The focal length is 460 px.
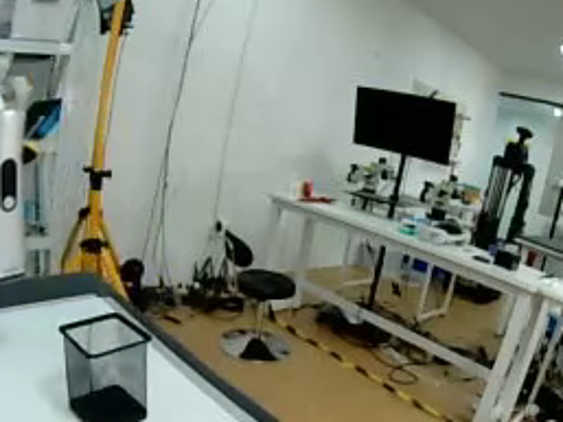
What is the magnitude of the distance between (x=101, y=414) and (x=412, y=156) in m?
2.37

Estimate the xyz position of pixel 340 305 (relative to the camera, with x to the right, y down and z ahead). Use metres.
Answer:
(0.352, 0.561, 2.705)

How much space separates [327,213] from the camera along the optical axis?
2322 mm

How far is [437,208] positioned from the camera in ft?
10.24

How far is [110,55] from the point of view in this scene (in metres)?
1.75

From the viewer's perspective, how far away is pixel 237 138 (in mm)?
3070

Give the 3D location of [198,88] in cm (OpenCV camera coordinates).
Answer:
(-52.4, -77.6, 279.5)

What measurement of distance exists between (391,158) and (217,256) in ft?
6.04

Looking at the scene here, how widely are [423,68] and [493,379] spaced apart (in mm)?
3451

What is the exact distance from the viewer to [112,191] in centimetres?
254.5

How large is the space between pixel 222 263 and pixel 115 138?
116.1cm

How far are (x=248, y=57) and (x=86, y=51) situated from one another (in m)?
1.11

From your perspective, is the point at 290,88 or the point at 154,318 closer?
the point at 154,318

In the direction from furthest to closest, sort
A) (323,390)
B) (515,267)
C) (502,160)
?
(502,160), (323,390), (515,267)

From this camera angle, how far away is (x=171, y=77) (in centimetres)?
265.4

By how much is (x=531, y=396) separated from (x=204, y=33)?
2.75 m

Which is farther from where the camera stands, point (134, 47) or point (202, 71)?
point (202, 71)

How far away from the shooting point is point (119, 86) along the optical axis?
244.0 centimetres

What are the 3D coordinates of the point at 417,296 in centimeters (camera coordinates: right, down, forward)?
(109.1, 67.3, 355.9)

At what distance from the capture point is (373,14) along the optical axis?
3.68m

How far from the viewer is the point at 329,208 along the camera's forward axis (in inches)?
96.51

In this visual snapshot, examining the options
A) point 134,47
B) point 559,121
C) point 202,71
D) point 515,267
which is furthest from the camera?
point 559,121

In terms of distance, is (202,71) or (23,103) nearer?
(23,103)
